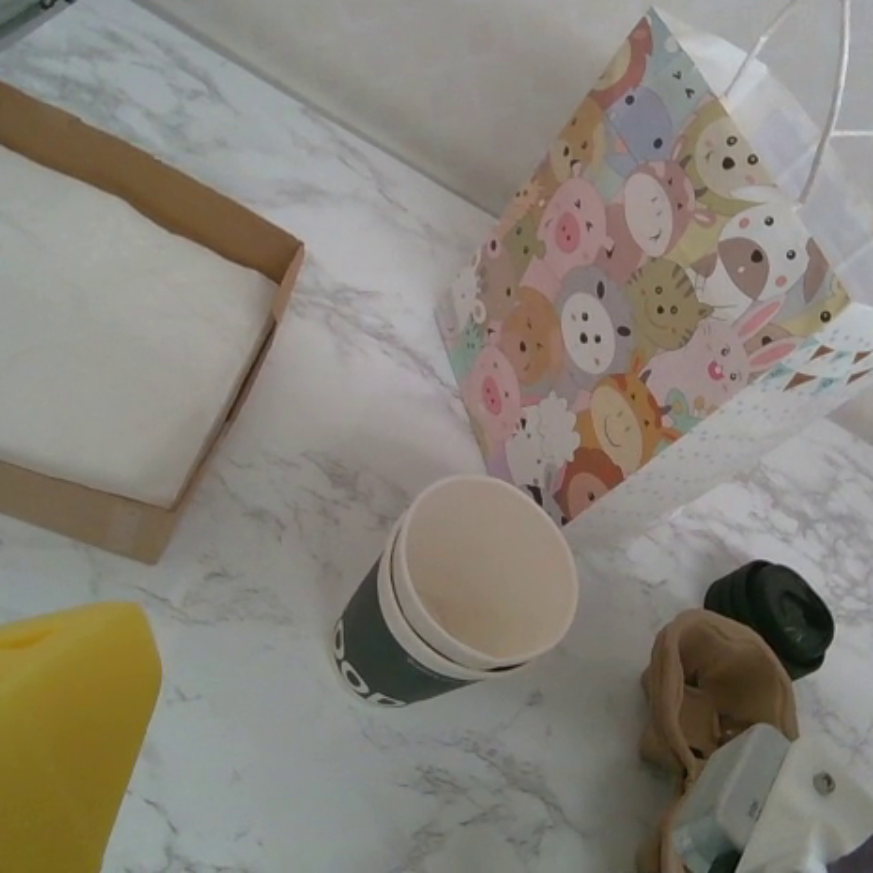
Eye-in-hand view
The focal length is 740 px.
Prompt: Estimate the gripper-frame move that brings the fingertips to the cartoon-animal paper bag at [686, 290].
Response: right 7.9 centimeters; down 5.6 centimeters; forward 29.5 centimeters

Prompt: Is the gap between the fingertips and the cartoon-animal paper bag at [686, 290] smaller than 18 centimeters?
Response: no

